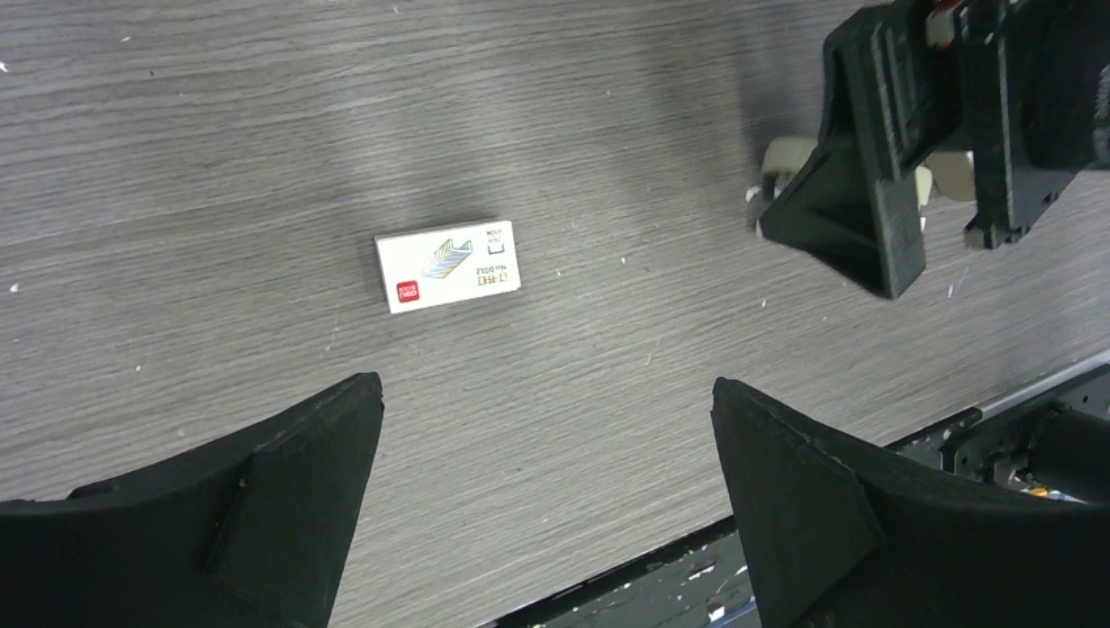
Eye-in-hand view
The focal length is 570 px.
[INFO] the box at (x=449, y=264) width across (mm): 31
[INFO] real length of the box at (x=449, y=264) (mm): 54
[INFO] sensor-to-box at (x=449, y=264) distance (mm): 233
